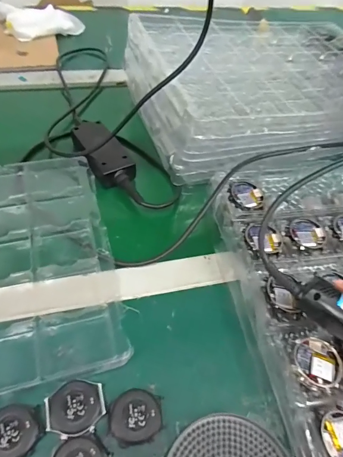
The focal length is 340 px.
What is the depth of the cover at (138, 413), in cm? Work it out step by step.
Endpoints: (135, 388), (135, 444)
Actual size ≈ 5.1 cm
Size in the image = 444 − 388 = 56 px
Depth = focal length × actual size / size in the image = 340 × 5.1 / 56 = 31.0 cm
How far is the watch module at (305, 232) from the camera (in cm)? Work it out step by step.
Endpoints: (289, 234), (325, 234)
Actual size ≈ 4.4 cm
Size in the image = 325 − 289 = 36 px
Depth = focal length × actual size / size in the image = 340 × 4.4 / 36 = 41.6 cm
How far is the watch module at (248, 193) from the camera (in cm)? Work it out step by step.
Endpoints: (228, 196), (264, 196)
Actual size ≈ 4.6 cm
Size in the image = 264 − 228 = 36 px
Depth = focal length × actual size / size in the image = 340 × 4.6 / 36 = 43.4 cm
